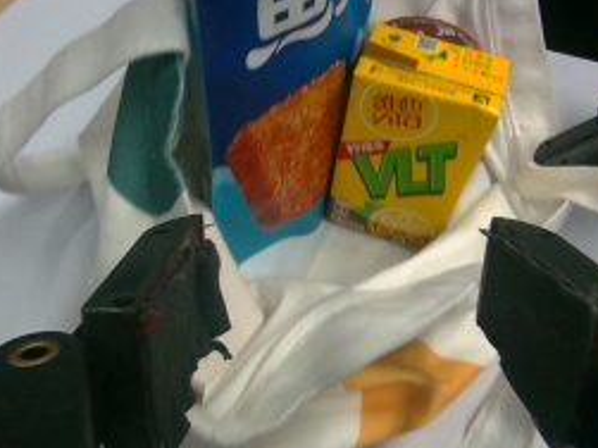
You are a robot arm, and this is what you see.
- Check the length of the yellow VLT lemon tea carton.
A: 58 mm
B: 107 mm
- B
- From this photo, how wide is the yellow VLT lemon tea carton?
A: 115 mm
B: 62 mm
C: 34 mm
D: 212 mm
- B
